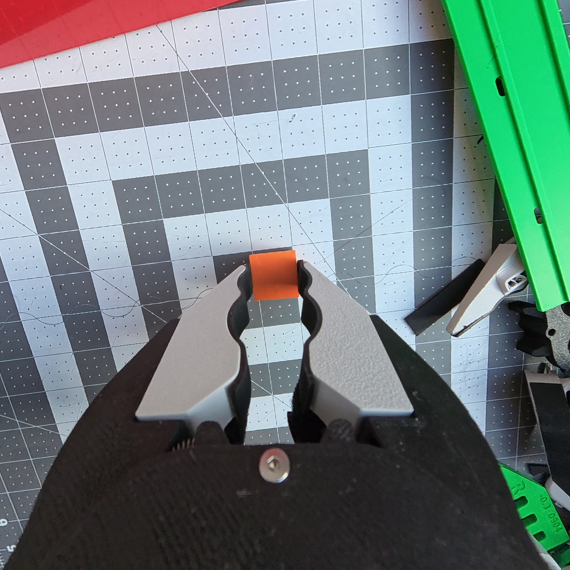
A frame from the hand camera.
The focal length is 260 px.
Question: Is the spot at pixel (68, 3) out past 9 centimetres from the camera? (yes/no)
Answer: Yes.

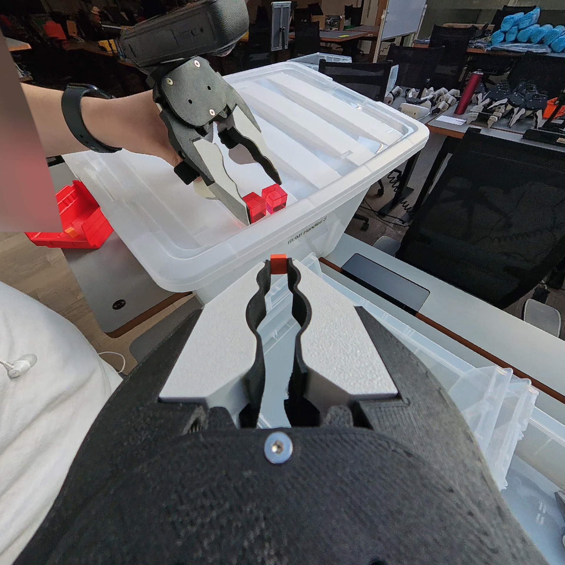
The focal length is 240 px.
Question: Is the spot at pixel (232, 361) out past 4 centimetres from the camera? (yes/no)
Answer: Yes.

